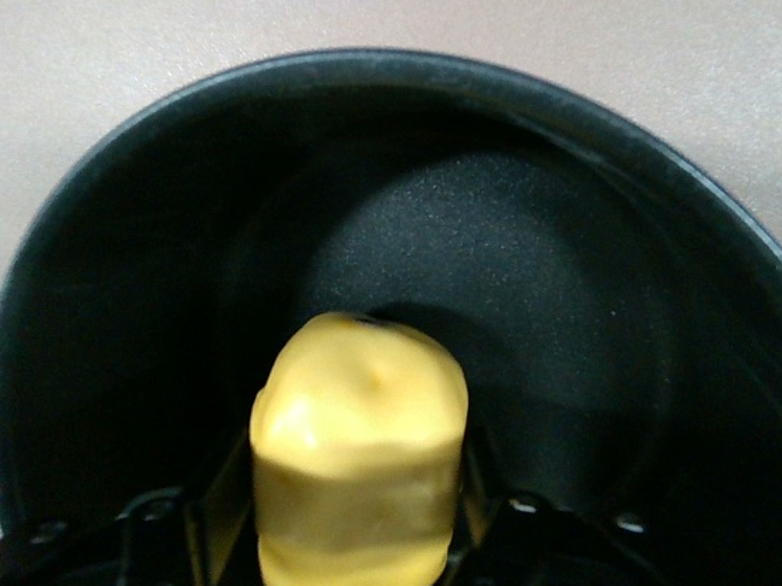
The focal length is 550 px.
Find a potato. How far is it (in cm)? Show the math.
Pixel: (358, 456)
Opposite edges: (251, 451), (460, 451)
Span in the image = 460 - 251 = 209 px
Actual span ≈ 5.5 cm
Depth = focal length · actual span / span in the image = 550 · 5.5 / 209 = 14.5 cm
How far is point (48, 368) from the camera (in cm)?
12.6
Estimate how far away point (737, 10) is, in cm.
14.6
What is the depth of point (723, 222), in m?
0.077
